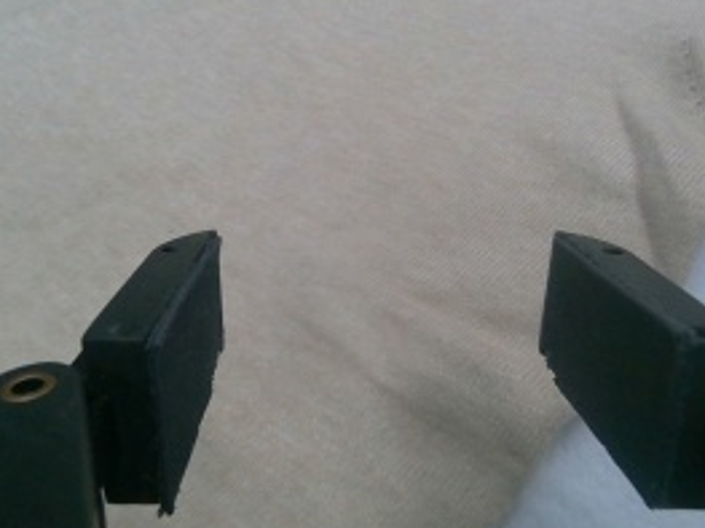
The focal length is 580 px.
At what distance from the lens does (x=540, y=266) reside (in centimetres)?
16.3

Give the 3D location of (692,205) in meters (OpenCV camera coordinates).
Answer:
(0.094, -0.016, 0.164)

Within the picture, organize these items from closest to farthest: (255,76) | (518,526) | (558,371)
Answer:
(558,371) < (518,526) < (255,76)

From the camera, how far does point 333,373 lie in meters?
0.15

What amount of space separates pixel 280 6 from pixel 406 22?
0.06m

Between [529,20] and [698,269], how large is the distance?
5.02 inches

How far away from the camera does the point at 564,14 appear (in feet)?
0.77

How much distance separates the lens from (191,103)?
0.714 ft

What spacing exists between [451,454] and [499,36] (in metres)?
0.17

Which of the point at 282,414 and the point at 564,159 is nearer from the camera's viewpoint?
the point at 282,414

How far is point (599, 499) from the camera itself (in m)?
0.13

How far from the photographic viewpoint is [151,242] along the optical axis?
17.7 cm

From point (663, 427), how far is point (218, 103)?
0.613 ft

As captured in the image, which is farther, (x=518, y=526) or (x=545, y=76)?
(x=545, y=76)

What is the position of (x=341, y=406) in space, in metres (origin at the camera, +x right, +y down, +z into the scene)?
(-0.003, 0.034, 0.141)

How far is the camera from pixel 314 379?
14.5 centimetres

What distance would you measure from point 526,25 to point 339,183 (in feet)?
0.37

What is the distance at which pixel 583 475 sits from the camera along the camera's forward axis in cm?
13.3

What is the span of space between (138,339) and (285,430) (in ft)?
0.25

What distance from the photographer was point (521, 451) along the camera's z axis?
13.4cm

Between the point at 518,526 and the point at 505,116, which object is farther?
the point at 505,116

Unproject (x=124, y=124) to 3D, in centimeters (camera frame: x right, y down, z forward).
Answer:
(-8.5, -5.2, 21.2)

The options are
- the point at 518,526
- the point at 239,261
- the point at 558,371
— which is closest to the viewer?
the point at 558,371
